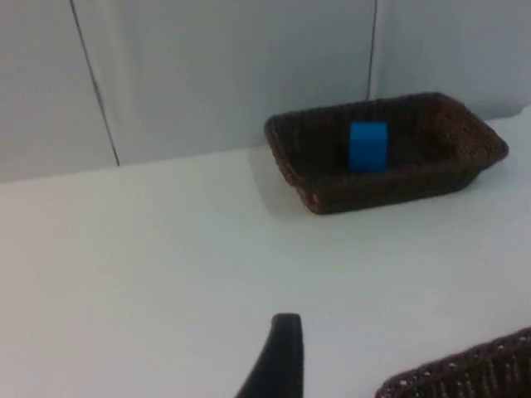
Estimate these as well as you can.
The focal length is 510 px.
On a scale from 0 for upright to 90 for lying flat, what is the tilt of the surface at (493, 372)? 16 deg
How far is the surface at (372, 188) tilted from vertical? 28 deg
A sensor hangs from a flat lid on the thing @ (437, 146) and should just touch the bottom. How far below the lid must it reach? 5.7cm
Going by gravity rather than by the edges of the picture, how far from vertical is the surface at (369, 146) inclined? 3 deg
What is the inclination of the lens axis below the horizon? 37 deg
